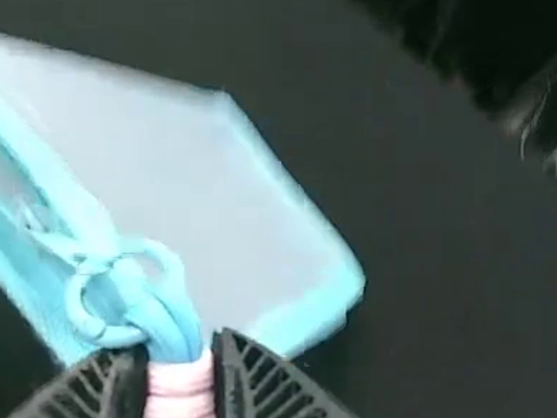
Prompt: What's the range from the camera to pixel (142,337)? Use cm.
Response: 11.6

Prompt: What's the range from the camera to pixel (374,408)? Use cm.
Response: 30.0

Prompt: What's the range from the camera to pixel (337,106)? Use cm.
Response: 39.1

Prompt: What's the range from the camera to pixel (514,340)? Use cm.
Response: 35.1

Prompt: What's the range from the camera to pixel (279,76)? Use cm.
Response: 38.5

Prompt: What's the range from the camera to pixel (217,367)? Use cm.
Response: 11.9

